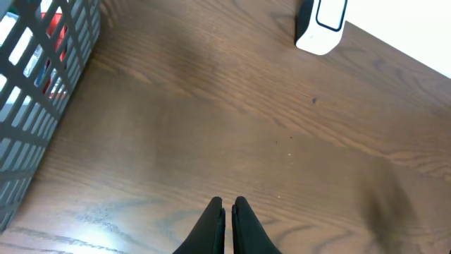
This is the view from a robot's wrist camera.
Input: In the wrist camera image, what side-to-side and up-down translation aligns the tool tip with the gray basket at pixel column 39, row 73?
Output: left by 15.2 cm and up by 3.0 cm
Input: Please tell me the depth of the gray basket at pixel column 39, row 73 as seen from the camera.
Output: 18.4 cm
